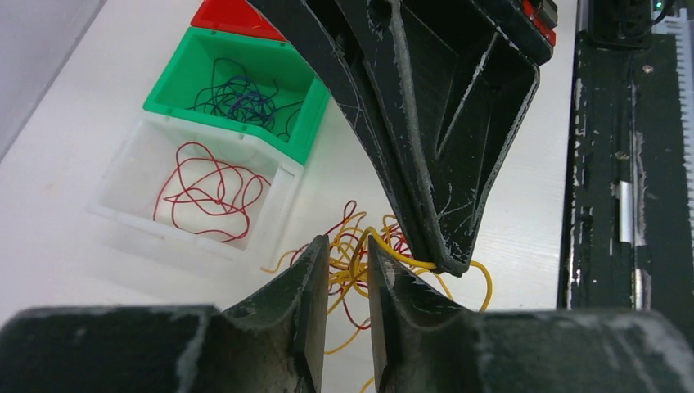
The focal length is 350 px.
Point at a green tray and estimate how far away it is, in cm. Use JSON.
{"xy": [273, 63], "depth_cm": 41.9}
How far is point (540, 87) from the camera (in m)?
0.438
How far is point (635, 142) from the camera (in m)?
0.398
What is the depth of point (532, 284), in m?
0.358
